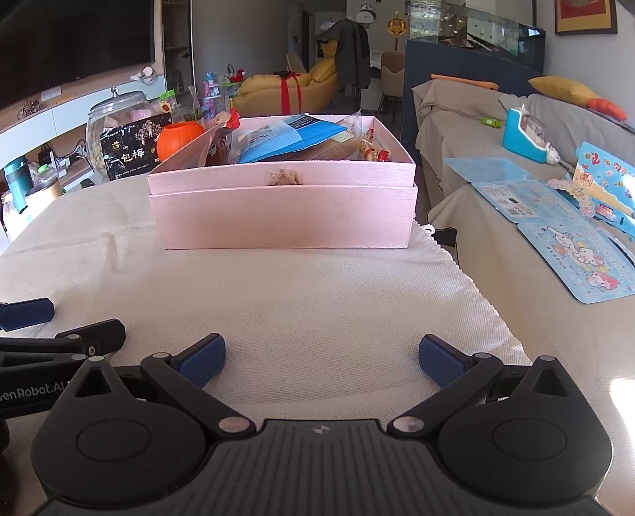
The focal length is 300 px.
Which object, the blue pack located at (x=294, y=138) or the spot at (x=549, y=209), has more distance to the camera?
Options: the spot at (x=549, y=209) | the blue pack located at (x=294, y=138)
the spot at (x=549, y=209)
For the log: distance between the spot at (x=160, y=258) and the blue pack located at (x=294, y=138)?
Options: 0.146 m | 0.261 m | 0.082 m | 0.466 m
0.146 m
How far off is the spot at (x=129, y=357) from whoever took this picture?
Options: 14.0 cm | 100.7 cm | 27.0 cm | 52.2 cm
14.0 cm
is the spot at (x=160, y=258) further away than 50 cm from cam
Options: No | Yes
No
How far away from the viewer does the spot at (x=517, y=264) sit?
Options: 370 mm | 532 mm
370 mm
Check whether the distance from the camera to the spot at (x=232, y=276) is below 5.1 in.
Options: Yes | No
No
